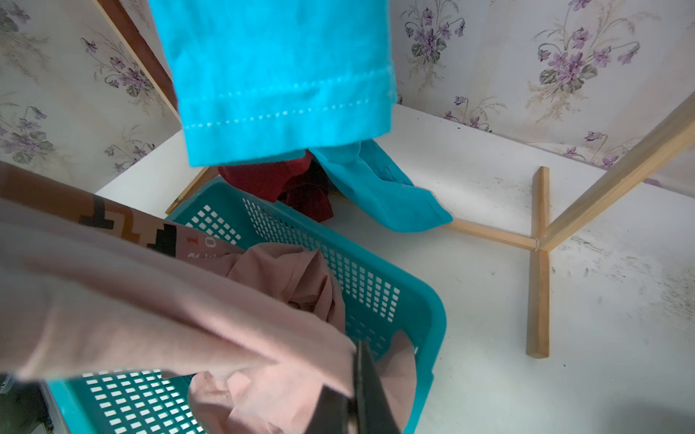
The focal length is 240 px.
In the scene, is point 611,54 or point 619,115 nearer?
point 611,54

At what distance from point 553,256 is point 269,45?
1.385ft

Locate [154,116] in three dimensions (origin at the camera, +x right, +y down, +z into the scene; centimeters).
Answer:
(-50.0, -23.5, 62.0)

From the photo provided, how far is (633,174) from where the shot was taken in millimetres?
210

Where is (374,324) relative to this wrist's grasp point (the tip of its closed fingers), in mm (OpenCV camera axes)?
(32, 81, 221)

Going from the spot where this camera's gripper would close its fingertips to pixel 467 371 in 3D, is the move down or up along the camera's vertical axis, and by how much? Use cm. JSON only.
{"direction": "down", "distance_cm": 11.7}

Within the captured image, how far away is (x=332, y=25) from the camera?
0.204 feet

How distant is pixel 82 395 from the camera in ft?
0.75

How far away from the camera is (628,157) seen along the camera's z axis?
217 millimetres

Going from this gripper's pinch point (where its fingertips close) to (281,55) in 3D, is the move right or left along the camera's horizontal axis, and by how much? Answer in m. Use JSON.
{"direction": "left", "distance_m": 0.019}

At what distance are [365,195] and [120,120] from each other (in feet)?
2.14

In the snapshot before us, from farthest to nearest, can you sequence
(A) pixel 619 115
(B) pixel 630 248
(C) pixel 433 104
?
(C) pixel 433 104, (A) pixel 619 115, (B) pixel 630 248

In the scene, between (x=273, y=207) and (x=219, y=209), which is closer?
(x=273, y=207)

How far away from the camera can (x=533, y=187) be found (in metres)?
0.40

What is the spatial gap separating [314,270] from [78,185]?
2.132ft

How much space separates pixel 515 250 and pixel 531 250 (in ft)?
0.07

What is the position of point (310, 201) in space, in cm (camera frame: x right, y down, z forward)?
(-6.5, -2.2, 40.2)

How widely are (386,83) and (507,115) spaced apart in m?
0.52

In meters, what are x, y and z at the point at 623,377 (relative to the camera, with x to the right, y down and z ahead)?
(0.295, 0.163, 0.262)

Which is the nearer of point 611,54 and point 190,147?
point 190,147

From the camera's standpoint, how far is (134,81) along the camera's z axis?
0.56 meters

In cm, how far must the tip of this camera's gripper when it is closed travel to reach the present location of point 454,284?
28.1

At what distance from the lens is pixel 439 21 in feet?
1.44

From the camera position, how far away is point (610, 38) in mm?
337

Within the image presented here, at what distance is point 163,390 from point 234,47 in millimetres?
358

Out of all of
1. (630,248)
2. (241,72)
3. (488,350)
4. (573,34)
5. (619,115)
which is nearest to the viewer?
(241,72)

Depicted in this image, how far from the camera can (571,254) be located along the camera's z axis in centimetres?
33.7
